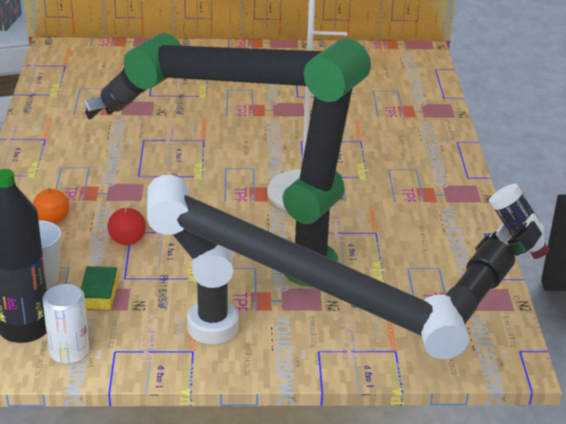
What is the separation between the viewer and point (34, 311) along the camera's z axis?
1896mm

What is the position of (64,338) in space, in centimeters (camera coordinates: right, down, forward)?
(-35.3, 20.6, 184.6)

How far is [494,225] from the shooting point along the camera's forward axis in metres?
2.241

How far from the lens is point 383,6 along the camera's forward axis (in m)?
2.847

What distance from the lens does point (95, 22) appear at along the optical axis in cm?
284.9

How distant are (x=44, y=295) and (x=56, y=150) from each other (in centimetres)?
65.0

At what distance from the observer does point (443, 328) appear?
1.670m

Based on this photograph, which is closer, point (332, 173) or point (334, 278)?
point (334, 278)

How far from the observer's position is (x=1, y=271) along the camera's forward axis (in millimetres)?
1836

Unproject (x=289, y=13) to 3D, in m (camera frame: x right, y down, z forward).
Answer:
(0.015, -0.498, 2.849)

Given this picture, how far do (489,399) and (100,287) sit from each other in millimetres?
694

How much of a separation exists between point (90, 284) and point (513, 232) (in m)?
0.735

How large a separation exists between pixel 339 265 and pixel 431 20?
4.260ft

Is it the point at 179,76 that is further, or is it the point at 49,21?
the point at 49,21

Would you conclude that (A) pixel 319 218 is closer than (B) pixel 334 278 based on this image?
No

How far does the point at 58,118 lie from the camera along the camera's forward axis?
253.8cm

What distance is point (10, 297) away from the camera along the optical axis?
186.5 centimetres

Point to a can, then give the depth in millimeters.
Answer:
(66, 324), 1829 millimeters
